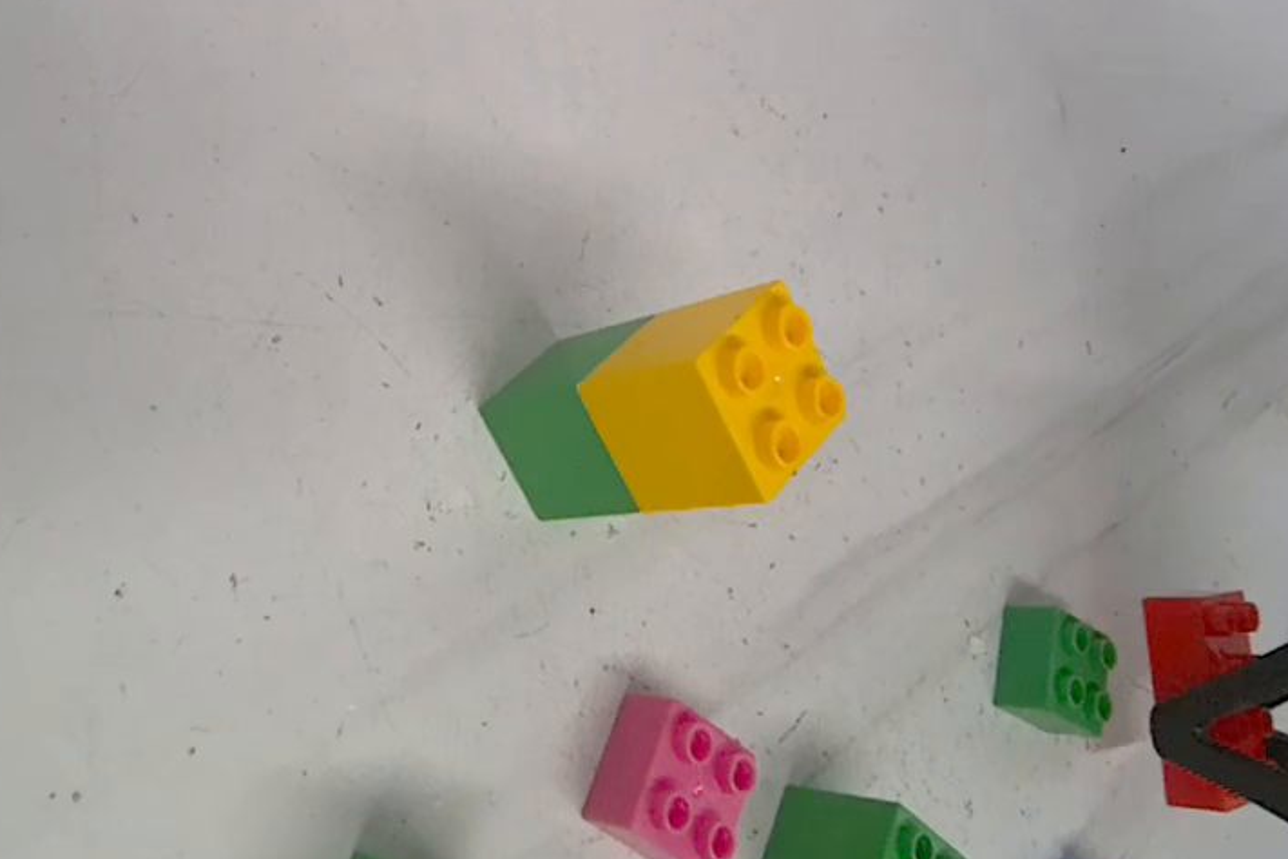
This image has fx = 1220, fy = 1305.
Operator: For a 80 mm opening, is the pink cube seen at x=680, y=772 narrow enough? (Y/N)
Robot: Y
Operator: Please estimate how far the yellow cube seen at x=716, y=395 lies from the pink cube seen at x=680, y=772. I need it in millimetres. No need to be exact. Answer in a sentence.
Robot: Measured point to point, the yellow cube seen at x=716, y=395 and the pink cube seen at x=680, y=772 are 103 mm apart.
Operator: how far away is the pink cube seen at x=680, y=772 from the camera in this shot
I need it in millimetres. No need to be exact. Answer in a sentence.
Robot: The image puts the pink cube seen at x=680, y=772 at a depth of 295 mm.
